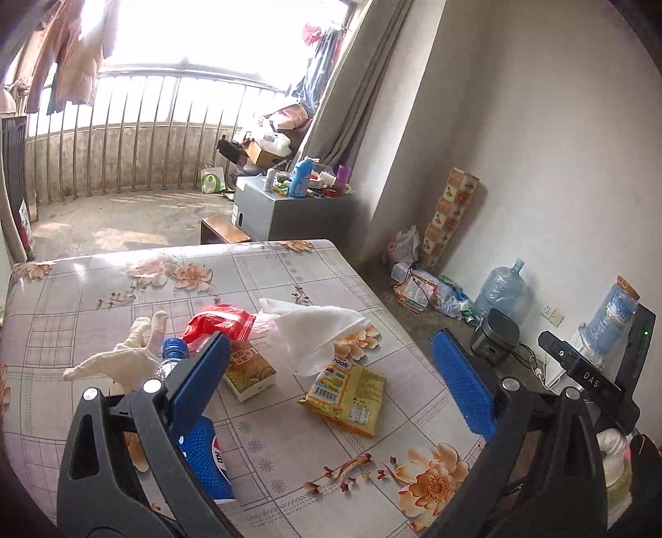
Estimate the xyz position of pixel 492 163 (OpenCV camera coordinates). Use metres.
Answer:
(1.064, -0.669, 1.358)

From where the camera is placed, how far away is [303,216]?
47.06 inches

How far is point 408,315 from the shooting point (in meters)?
1.287

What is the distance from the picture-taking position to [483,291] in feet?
4.496

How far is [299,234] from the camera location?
4.109ft

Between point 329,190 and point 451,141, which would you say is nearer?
point 329,190

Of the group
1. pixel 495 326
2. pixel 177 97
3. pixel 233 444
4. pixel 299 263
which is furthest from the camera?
pixel 177 97

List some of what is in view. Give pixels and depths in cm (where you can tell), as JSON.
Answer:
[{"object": "red wrapper", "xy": [219, 323], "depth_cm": 25.1}, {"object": "small yellow carton", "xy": [248, 372], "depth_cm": 24.4}, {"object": "pale fabric glove", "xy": [120, 355]}, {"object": "littered tabletop", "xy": [289, 455], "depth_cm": 20.1}, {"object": "crumpled white tissue", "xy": [314, 331], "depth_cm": 25.9}, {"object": "flat yellow snack packet", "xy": [345, 395], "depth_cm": 27.2}]

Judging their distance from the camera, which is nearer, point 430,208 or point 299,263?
point 299,263

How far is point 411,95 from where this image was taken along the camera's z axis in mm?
1119

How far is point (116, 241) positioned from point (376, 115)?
169.4 centimetres

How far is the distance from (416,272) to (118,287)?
1.488m

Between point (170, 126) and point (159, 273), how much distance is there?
1.945 meters

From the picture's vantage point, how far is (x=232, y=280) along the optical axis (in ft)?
1.345

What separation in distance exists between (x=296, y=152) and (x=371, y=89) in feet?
2.065

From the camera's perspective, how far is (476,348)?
3.616 feet

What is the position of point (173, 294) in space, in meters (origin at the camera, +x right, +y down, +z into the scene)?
(-0.245, 0.048, 0.334)

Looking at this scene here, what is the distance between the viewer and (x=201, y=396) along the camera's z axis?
0.233 ft
